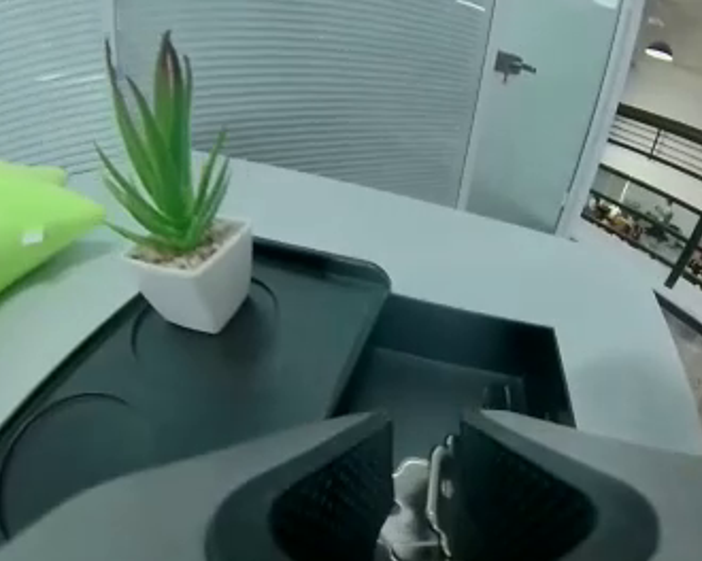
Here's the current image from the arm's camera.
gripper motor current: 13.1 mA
how far is the small potted plant @ (173, 247) from the spot at pixel (558, 194) in real life
Roughly 188.6 centimetres
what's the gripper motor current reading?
13.1 mA
depth from camera for the small potted plant @ (173, 247)
Roughly 14.6 centimetres
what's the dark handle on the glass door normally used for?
opening and closing the door
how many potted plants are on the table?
there's just one.
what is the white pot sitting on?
it's sitting on the black tray.
